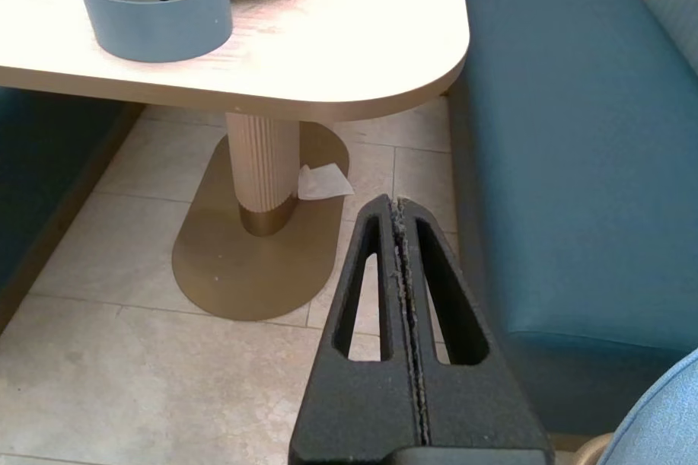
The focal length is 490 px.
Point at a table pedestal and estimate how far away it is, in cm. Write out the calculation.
Location: (256, 238)
Edges: (190, 207), (338, 232)
Apparent size = √((338 - 190)² + (232 - 207)²) = 150 px
True size ≈ 38.1 cm
Depth = focal length · true size / apparent size = 490 · 38.1 / 150 = 124.5 cm
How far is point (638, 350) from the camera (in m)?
0.619
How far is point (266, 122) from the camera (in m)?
0.955
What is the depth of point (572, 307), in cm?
62.7
